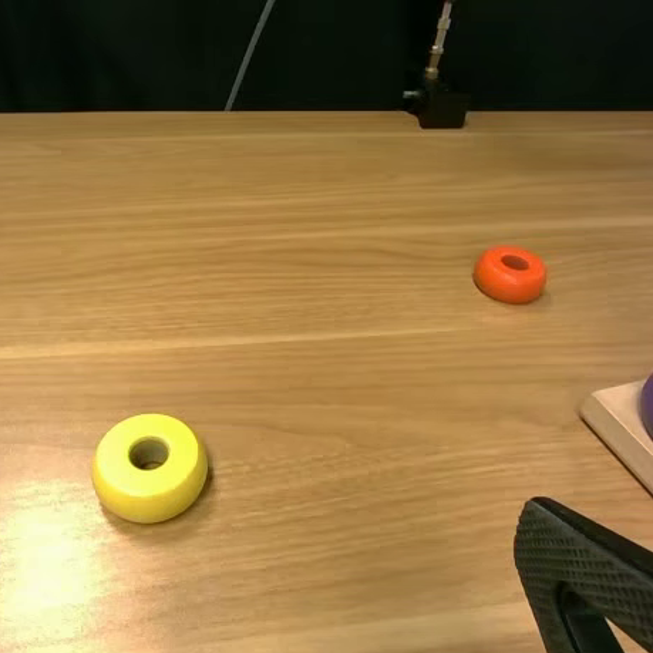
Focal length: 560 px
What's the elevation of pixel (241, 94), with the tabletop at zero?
1.5 cm
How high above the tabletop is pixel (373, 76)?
3.3 cm
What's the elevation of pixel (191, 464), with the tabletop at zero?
2.0 cm
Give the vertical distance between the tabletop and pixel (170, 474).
2.0 cm
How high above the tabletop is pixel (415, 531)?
0.0 cm
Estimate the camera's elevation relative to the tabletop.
21.2 cm
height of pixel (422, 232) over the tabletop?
0.0 cm
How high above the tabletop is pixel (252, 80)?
2.9 cm
